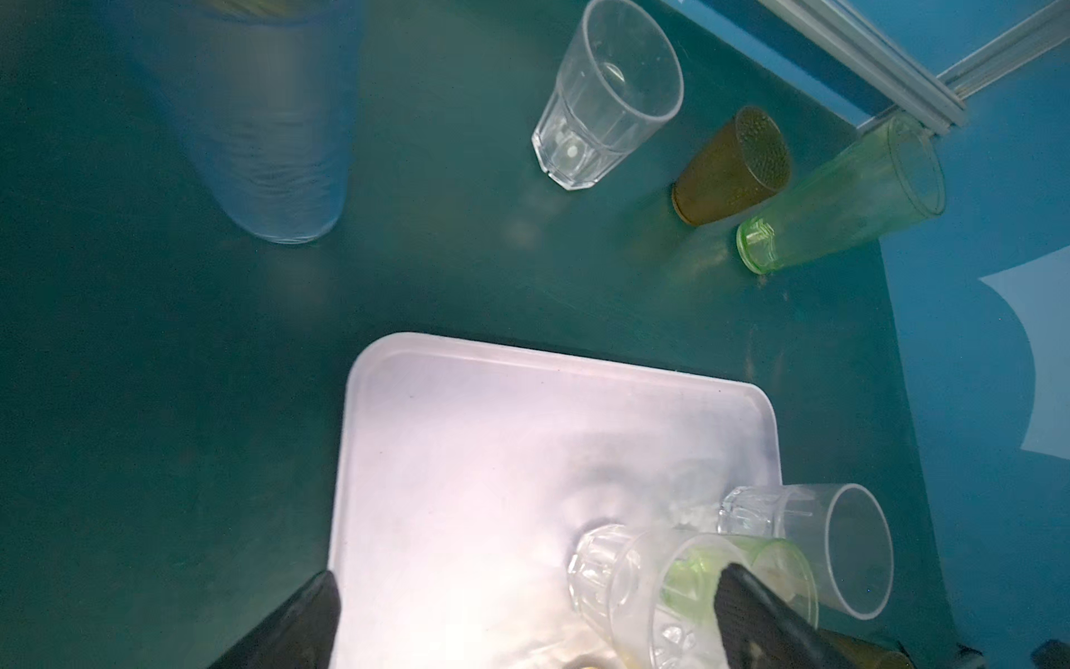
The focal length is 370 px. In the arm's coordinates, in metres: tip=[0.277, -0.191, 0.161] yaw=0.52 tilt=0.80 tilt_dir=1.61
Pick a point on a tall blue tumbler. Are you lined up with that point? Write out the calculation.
Tall blue tumbler: pixel (251, 80)
Spot straight below the gripper: (417, 509)
Gap right in the image: about -0.077 m
Gap up in the image: about 0.131 m
Image right, in the arm's axes = (cos(yaw), sin(yaw)) = (cos(0.52), sin(0.52)) = (0.868, 0.497)
Image up, in the arm's axes = (-sin(yaw), cos(yaw)) = (-0.497, 0.868)
Move = gap right * image right + gap up * image up = -0.077 * (0.868, 0.497) + 0.131 * (-0.497, 0.868) = (-0.132, 0.075) m
Goal = tip + move = (0.277, -0.191) + (-0.132, 0.075) = (0.145, -0.116) m
Length of the move = sqrt((-0.132)^2 + 0.075^2) = 0.152 m
Lined up (within 0.02 m)? 0.152 >= 0.02, so no
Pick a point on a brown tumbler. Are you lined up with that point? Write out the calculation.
Brown tumbler: pixel (741, 170)
Spot straight below the gripper: (417, 509)
Gap right in the image: about 0.235 m
Gap up in the image: about 0.243 m
Image right, in the arm's axes = (cos(yaw), sin(yaw)) = (cos(0.52), sin(0.52)) = (0.868, 0.497)
Image up, in the arm's axes = (-sin(yaw), cos(yaw)) = (-0.497, 0.868)
Move = gap right * image right + gap up * image up = 0.235 * (0.868, 0.497) + 0.243 * (-0.497, 0.868) = (0.083, 0.328) m
Goal = tip + move = (0.277, -0.191) + (0.083, 0.328) = (0.360, 0.137) m
Length of the move = sqrt(0.083^2 + 0.328^2) = 0.338 m
Lined up (within 0.02 m)? 0.338 >= 0.02, so no
